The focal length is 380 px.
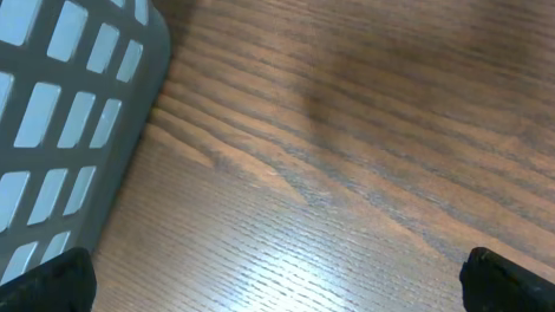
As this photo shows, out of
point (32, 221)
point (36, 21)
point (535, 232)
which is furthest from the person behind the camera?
point (535, 232)

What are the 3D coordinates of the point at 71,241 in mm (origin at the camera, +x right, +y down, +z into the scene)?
(-110, 45, 204)

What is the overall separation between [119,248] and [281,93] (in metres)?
0.142

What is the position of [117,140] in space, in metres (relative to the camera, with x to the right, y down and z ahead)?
(-0.089, -0.009, 0.212)

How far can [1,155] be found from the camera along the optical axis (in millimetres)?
133

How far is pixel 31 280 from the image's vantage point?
7.8cm

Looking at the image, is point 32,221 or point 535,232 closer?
point 32,221

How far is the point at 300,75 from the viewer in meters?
0.221

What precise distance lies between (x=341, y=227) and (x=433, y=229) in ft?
0.154

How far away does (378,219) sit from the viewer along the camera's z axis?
207 millimetres

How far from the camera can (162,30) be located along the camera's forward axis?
21.5cm

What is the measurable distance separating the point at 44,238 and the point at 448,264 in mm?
197

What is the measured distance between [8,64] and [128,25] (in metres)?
0.067

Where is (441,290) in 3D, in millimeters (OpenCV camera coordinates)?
(83, 68, 198)

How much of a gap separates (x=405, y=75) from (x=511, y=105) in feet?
0.178

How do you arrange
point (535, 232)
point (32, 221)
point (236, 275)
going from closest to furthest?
point (32, 221), point (535, 232), point (236, 275)

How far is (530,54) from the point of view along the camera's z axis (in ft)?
0.626

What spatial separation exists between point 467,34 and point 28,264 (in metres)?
0.242

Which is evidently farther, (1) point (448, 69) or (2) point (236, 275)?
(2) point (236, 275)

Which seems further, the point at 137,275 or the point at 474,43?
the point at 137,275

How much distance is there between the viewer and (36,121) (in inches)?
5.64

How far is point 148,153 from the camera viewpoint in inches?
9.58

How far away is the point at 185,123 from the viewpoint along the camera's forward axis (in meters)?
0.238
